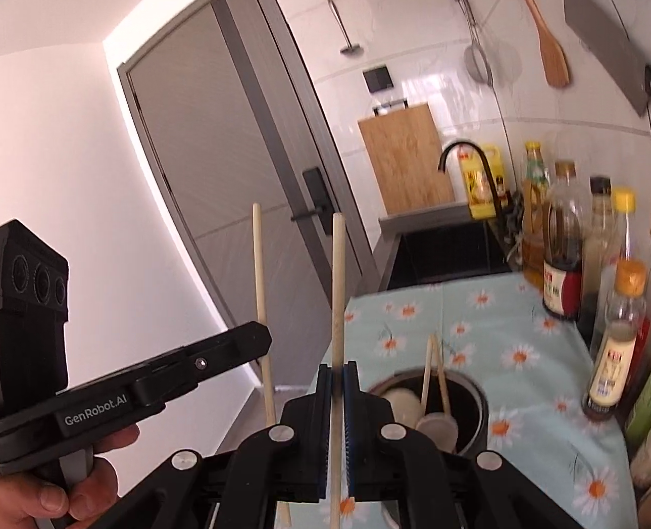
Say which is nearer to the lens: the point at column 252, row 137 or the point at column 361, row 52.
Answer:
The point at column 361, row 52.
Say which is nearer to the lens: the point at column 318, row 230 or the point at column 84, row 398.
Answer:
The point at column 84, row 398.
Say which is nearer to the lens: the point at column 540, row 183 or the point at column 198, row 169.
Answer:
The point at column 540, row 183.
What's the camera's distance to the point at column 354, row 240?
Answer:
48.2 in.
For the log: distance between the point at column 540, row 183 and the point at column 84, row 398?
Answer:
24.6 in.
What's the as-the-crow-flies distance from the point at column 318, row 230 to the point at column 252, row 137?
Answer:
18.7 in.
